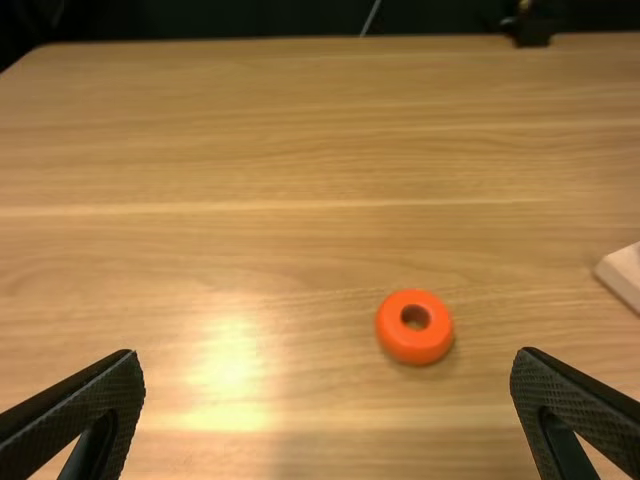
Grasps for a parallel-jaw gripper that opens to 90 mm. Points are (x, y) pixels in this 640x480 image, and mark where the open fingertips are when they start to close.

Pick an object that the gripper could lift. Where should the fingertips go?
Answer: [[357, 316], [468, 352]]

